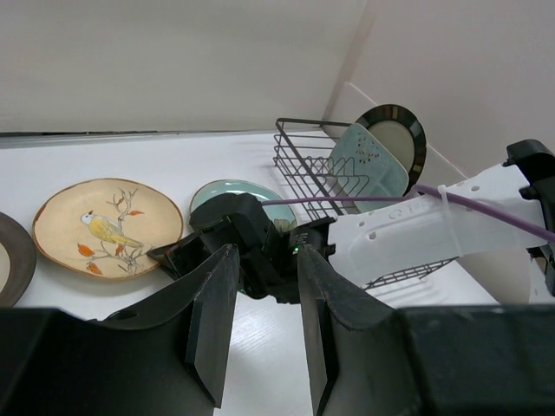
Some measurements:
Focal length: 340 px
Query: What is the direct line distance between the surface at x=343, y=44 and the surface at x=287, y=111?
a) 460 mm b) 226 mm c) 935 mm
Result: b
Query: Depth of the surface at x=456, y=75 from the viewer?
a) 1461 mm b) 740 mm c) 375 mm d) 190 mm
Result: b
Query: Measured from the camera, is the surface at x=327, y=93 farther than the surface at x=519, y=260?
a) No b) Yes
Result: b
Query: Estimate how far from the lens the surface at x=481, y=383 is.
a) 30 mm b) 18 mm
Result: a
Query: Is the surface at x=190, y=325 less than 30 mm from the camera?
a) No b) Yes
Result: a
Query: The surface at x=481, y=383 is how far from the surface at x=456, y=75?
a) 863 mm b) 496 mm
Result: a
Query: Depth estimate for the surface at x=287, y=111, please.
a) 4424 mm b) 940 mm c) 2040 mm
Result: b
